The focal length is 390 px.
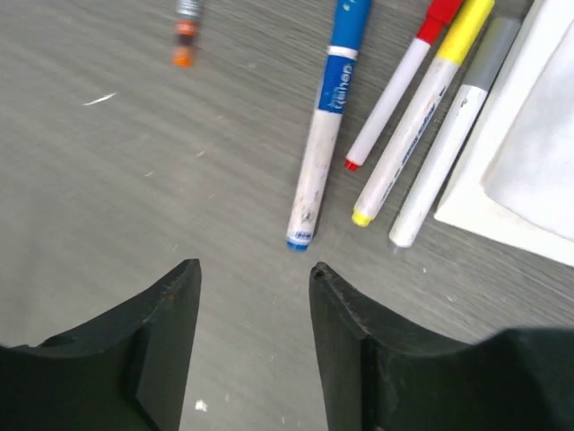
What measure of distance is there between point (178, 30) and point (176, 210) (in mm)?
113

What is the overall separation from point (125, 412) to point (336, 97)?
17.5 cm

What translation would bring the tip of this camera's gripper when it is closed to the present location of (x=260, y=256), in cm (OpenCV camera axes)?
(-0.4, 0.7, 10.5)

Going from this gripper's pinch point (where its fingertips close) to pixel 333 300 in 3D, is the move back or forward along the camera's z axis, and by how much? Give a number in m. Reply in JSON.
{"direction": "back", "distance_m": 0.045}

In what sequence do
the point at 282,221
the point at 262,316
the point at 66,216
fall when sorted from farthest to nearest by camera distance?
1. the point at 66,216
2. the point at 262,316
3. the point at 282,221

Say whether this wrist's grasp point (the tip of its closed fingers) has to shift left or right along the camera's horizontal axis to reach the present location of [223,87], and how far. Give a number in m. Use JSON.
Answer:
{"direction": "left", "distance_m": 0.025}

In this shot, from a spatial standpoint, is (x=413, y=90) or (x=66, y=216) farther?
(x=66, y=216)

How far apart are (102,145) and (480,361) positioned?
0.910 ft

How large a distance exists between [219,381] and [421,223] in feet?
0.618

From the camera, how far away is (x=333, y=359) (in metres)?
0.106

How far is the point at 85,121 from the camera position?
265 mm

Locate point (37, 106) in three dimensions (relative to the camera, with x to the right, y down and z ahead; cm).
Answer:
(-18.4, -8.1, 27.3)

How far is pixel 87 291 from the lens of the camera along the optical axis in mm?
305

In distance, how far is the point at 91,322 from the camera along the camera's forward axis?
8.2 cm

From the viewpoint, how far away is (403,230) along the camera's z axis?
0.214m

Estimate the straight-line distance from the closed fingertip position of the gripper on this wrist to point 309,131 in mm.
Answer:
105

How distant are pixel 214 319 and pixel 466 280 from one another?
0.166 m

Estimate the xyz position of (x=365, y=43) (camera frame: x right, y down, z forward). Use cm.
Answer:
(4.1, -9.0, 20.6)

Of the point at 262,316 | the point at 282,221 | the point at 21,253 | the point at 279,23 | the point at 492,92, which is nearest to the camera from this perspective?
the point at 492,92

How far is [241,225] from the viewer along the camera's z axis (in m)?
0.251

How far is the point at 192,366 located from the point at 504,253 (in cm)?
22.6

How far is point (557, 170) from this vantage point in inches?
6.79

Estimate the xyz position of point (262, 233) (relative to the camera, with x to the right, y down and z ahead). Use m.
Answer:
(-0.016, 0.011, 0.249)

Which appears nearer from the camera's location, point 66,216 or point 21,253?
point 66,216

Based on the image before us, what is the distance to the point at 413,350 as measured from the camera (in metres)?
0.064

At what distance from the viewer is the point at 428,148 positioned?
0.687 ft

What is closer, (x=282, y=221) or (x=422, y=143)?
(x=422, y=143)
